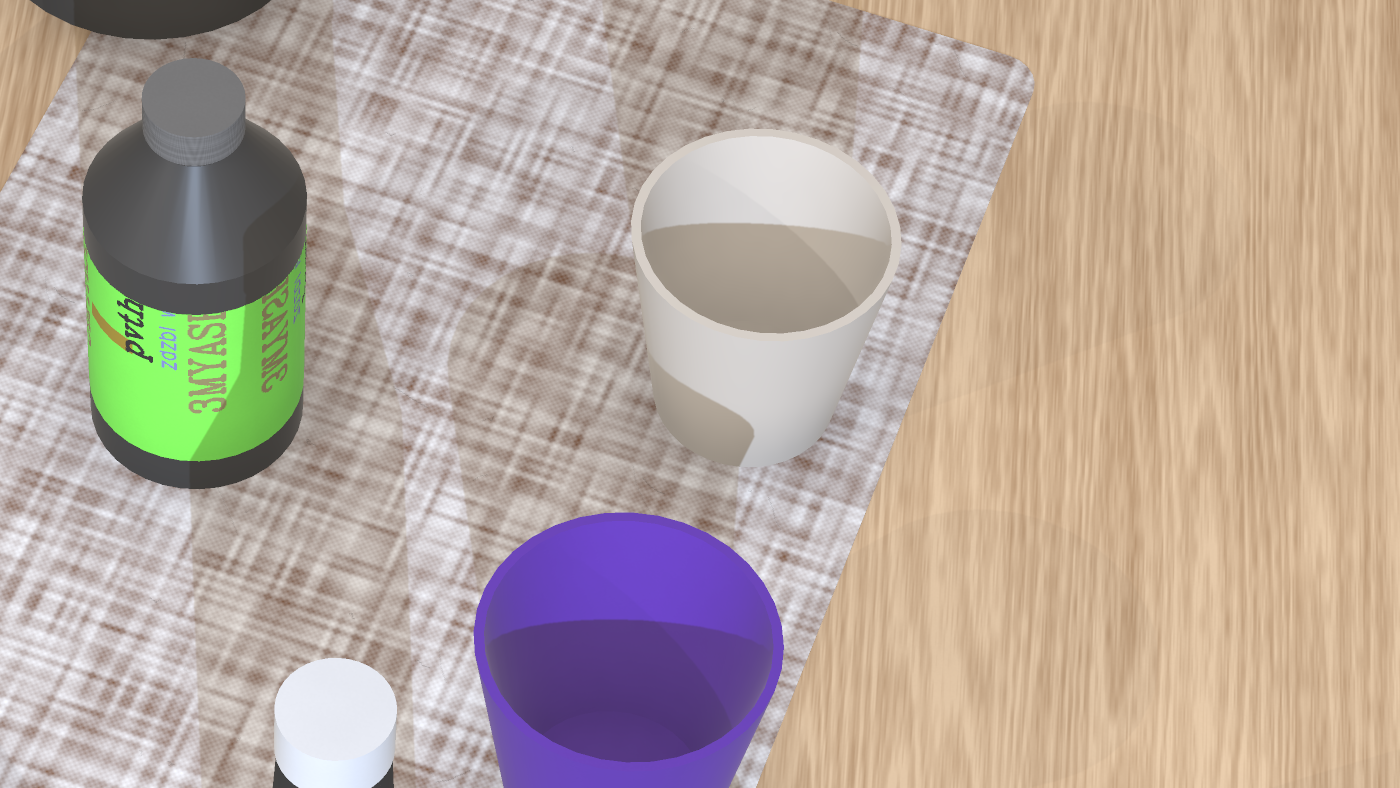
The actual distance between the bottle at (195, 284) and point (747, 732) is close to 0.2 metres.
The distance between the camera and the cup at (760, 271) comes out to 1.5 metres.
From the look of it, the bottle at (195, 284) is 1.4 metres from the camera.
Looking through the camera, point (717, 666) is about 1.4 metres away.
The depth at point (747, 732) is 1.4 metres.
The depth at point (1198, 567) is 1.5 metres.
